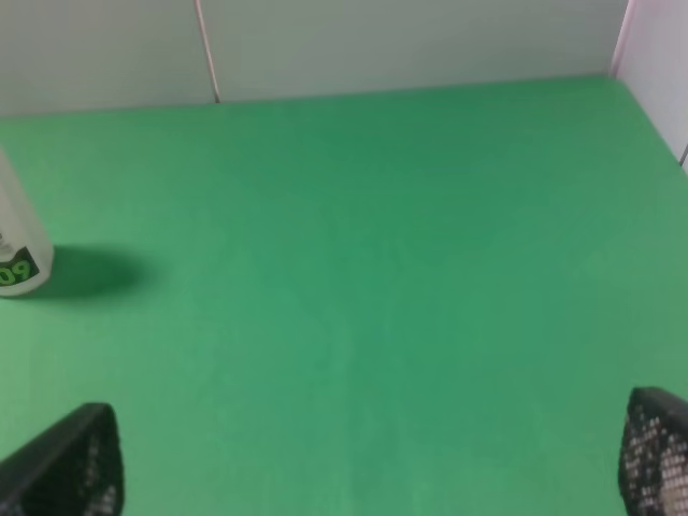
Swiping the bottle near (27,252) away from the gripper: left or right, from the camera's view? left
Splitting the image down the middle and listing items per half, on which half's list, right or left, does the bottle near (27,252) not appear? right
